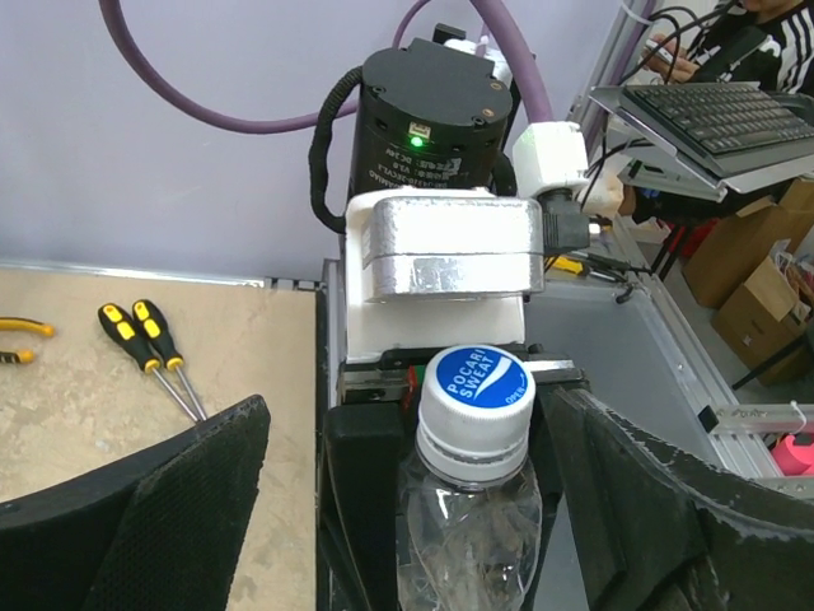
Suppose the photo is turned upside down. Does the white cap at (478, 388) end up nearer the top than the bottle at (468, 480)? no
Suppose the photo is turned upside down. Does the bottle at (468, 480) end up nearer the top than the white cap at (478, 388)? yes
